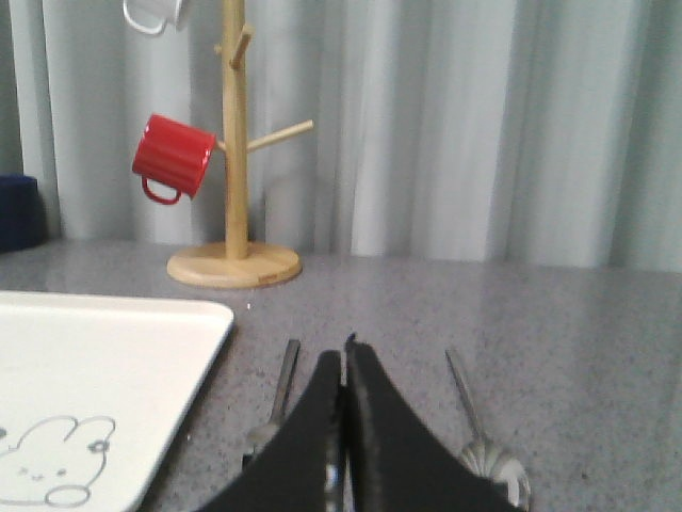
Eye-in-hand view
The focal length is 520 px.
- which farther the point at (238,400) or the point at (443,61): point at (443,61)
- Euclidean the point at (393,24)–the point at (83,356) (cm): 47.3
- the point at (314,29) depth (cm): 62.7
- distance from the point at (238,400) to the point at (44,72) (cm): 53.5
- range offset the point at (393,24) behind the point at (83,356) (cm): 22.3
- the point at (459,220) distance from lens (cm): 67.3
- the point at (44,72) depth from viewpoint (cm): 65.4
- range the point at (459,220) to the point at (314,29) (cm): 29.4
